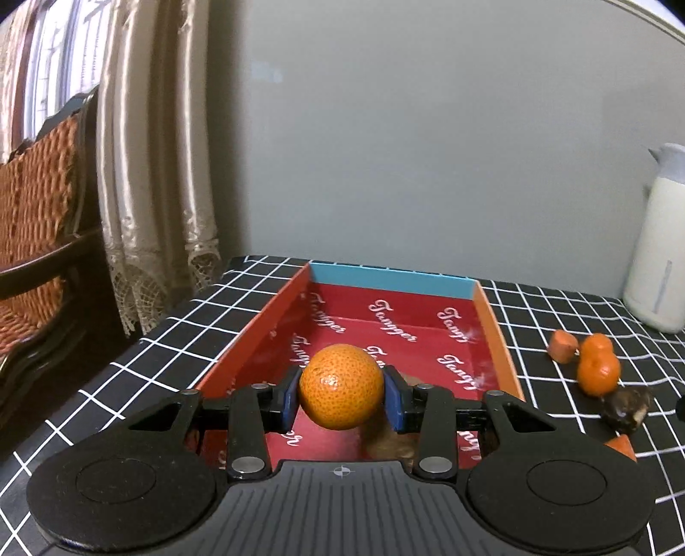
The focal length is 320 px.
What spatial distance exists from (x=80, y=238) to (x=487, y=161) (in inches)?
28.33

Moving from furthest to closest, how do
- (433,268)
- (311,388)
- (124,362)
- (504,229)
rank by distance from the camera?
(433,268) → (504,229) → (124,362) → (311,388)

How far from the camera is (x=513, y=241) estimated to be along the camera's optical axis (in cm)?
44.3

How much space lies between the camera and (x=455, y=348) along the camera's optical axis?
287 millimetres

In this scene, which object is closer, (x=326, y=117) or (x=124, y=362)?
(x=124, y=362)

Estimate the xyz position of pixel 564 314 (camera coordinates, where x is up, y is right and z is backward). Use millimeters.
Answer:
(-27, 290, -345)

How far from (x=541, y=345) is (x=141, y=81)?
0.672 m

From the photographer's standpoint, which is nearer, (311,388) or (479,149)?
(311,388)

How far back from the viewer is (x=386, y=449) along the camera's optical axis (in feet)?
0.509

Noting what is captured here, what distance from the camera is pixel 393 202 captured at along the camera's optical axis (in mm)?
478

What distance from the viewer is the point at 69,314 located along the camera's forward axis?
0.484 m

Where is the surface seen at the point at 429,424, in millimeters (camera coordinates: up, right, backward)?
(-35, 23, -78)

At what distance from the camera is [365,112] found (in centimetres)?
43.2

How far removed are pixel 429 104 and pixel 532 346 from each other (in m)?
0.359

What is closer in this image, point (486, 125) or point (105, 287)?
point (486, 125)

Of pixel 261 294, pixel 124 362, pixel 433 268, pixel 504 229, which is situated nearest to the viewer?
pixel 124 362

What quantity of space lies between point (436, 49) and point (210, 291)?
1.572 ft

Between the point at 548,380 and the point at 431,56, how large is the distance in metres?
0.454

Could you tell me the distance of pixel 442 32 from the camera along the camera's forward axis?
1.120ft

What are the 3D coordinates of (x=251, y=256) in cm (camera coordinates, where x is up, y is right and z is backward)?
(6.3, -15.5, -52.2)

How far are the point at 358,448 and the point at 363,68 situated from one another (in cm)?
49.6

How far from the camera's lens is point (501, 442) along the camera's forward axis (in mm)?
65

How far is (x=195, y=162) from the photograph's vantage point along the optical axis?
18.37 inches
